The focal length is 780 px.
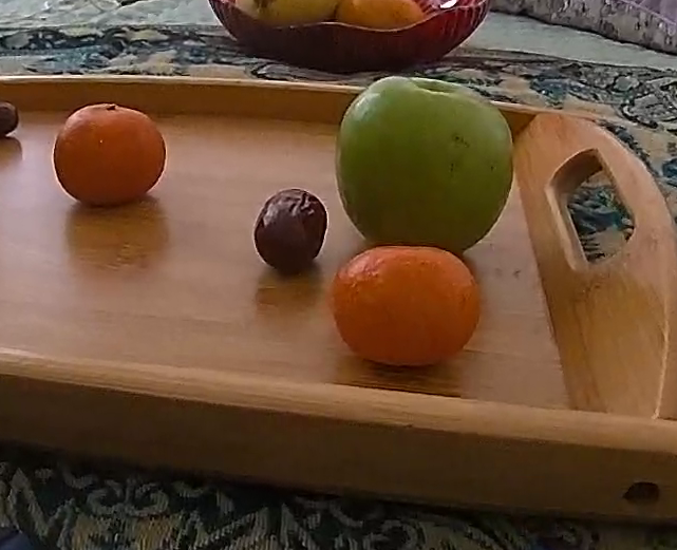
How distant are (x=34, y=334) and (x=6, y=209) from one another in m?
0.091

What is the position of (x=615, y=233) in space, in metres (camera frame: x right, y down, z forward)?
(0.108, -0.018, 0.296)

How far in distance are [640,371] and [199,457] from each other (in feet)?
0.336

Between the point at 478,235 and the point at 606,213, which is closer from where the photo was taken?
the point at 478,235

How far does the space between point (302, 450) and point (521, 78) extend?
1.259 feet

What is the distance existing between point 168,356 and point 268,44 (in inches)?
14.56

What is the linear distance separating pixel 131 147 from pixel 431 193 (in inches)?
4.24

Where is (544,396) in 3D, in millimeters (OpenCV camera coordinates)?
(52, 30, 192)

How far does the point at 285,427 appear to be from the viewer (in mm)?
154

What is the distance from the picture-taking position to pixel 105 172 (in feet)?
0.873

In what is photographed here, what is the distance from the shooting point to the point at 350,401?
6.05 inches

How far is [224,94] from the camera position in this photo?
14.83 inches

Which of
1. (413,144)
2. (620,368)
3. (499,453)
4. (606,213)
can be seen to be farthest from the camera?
(606,213)

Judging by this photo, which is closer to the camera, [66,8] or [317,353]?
[317,353]

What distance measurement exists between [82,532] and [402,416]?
0.070 meters

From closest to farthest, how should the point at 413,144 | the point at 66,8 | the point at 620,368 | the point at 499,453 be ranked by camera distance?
1. the point at 499,453
2. the point at 620,368
3. the point at 413,144
4. the point at 66,8

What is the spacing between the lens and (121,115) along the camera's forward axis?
10.65 inches

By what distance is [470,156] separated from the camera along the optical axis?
0.747 ft

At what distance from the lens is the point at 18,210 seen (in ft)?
0.900

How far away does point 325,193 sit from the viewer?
0.296 meters

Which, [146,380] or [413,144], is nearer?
[146,380]

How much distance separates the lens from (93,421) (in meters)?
0.160

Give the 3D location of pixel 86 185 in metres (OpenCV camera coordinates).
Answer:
(-0.088, -0.033, 0.267)
